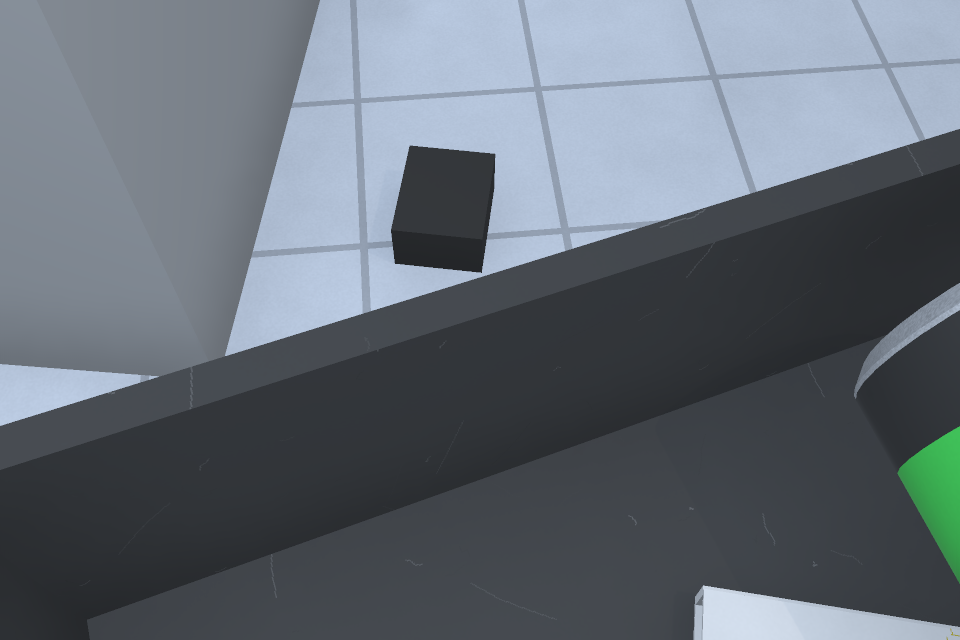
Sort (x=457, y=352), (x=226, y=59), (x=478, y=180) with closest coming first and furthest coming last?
(x=457, y=352) → (x=226, y=59) → (x=478, y=180)

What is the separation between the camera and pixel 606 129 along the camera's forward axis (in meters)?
0.286

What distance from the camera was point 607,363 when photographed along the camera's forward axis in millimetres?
194

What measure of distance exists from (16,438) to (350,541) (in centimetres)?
8.5

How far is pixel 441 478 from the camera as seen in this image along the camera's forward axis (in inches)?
8.31

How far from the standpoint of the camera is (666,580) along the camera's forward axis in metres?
0.208

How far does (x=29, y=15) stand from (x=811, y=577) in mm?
190

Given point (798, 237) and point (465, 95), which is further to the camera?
point (465, 95)

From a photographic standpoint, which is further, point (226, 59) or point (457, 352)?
point (226, 59)

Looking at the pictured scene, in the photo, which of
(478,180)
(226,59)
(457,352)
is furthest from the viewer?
(478,180)

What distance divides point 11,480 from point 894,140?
25.7 cm

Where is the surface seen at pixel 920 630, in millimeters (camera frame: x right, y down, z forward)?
(92, 65, 193)

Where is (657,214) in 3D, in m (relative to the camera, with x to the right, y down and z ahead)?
(0.051, -0.031, 0.268)

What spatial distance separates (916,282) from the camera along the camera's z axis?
221mm

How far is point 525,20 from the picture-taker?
12.33 inches

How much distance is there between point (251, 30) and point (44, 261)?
8.5 centimetres

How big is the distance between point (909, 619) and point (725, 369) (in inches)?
2.59

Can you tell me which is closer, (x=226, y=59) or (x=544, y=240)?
(x=226, y=59)

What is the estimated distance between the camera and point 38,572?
0.176 metres

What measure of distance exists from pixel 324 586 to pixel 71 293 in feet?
0.284

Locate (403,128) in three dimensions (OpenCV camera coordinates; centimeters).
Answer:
(-2.4, -5.9, 28.6)

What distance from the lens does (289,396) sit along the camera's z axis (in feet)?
0.517

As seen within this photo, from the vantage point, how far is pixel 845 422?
229mm
